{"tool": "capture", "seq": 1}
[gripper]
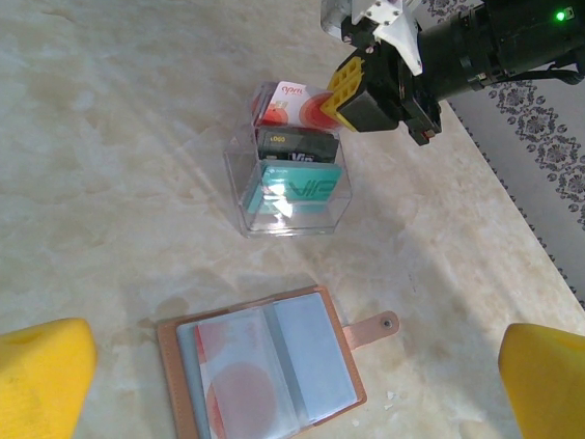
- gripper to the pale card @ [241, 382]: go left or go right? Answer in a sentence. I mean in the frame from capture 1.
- That's left.
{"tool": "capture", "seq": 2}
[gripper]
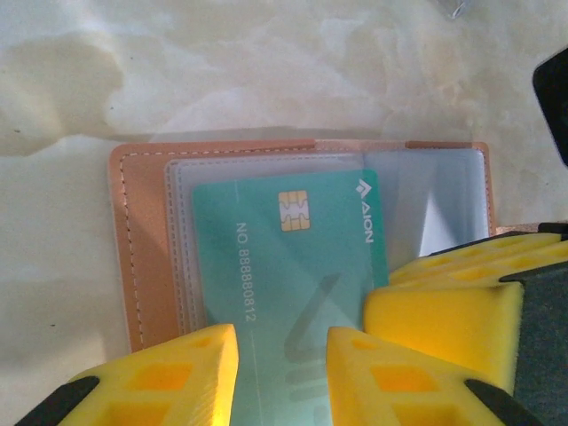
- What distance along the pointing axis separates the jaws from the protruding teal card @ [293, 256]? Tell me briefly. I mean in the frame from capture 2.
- Estimated 0.016 meters.
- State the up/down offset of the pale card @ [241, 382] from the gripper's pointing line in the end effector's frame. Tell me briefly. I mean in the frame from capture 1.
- 0.181 meters down in the wrist view.
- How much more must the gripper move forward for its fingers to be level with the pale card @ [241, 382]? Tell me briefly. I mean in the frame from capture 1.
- Approximately 0.135 meters.
